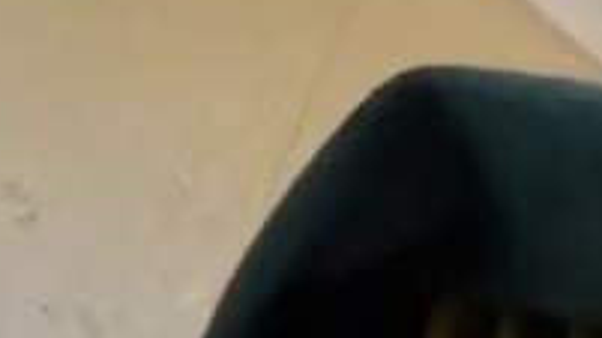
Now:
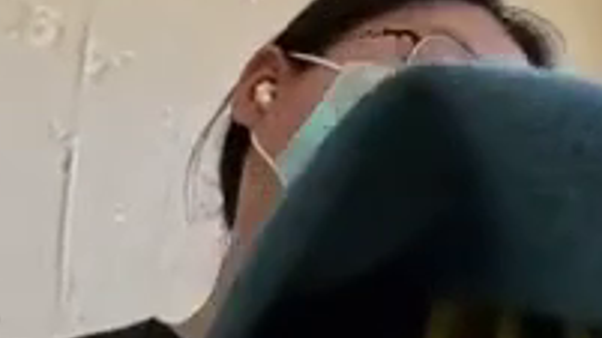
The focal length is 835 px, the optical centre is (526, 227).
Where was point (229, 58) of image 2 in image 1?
out of view
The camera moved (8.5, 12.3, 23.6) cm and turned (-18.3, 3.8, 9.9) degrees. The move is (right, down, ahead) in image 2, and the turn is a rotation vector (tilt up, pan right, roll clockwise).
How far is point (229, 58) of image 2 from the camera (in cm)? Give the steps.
In image 1: out of view, so can't triangulate
Depth by eye ≈ 130.1 cm
